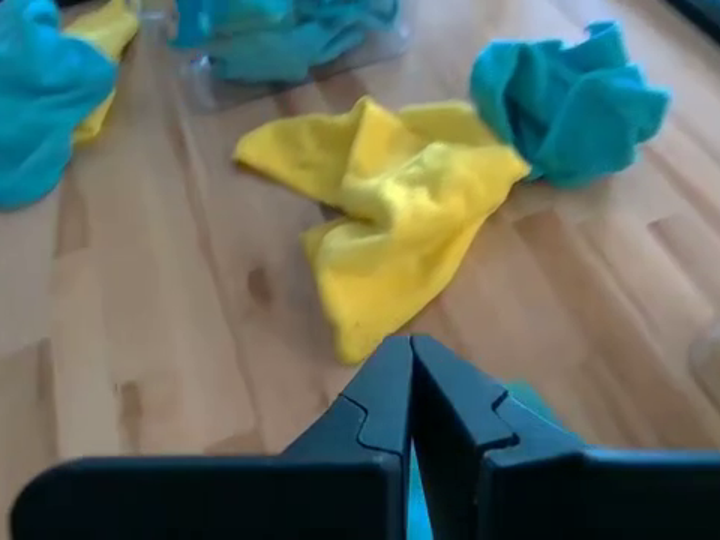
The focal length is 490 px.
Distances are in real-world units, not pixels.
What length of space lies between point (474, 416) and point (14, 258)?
17.62 inches

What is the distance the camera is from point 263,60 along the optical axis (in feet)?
1.44

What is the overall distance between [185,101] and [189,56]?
0.07m

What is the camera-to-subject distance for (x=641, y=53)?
461mm

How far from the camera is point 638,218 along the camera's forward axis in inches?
14.65

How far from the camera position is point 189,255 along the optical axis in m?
0.39

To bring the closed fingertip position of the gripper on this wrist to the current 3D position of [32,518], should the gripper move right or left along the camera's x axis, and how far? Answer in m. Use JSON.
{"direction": "left", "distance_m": 0.036}

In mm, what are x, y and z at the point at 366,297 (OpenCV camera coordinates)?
(5, 19, 329)

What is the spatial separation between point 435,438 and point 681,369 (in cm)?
30.8

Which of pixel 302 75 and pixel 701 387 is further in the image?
pixel 302 75

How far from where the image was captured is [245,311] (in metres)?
0.36

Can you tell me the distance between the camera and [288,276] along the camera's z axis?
0.37 meters

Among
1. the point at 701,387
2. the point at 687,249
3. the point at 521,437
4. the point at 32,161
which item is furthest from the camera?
the point at 32,161

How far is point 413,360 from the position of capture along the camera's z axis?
3.52 inches

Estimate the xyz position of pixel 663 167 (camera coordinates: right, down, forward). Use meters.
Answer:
(0.249, -0.084, 0.394)

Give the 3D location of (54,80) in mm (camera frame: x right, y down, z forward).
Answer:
(-269, -167, 429)

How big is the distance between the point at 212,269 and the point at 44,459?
16.7cm

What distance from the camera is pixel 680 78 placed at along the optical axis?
17.33 inches

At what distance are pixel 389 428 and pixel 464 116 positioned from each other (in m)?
0.37

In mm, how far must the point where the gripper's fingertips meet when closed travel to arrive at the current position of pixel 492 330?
244

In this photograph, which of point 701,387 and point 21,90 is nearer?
point 701,387

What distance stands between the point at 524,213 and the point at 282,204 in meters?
0.20

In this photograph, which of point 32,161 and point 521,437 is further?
point 32,161

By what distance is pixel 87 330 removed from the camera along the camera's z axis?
36.2 cm

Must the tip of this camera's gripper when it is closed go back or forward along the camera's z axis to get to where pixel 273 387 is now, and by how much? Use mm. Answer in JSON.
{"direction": "forward", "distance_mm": 221}

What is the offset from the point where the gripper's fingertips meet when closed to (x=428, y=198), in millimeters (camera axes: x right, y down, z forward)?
(35, -67, 224)

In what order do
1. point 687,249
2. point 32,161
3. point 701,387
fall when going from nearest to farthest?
point 701,387 → point 687,249 → point 32,161
